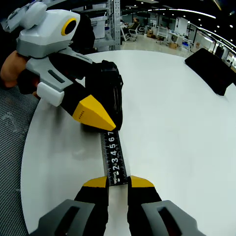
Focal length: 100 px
Please tell me the depth of the case @ <108, 94> as seen from the camera. Round it.
About 12 centimetres.
What's the depth of the numbered blade @ <113, 157> in this frame? Round it.
About 12 centimetres.
Please estimate how far the point at <49, 162> lies from the numbered blade @ <113, 157>. Round it.
About 11 centimetres.
distance from the point at <178, 85> to the case @ <108, 94>? Round it.
About 22 centimetres.
What's the z-distance of the point at <39, 123> from the camera? Round it.
About 18 centimetres.
Check whether the distance from the camera to the point at <115, 180> exceeds 4.5 centimetres.
Yes.
At what distance from the camera does the point at <194, 152> appear? Round it.
About 14 centimetres.
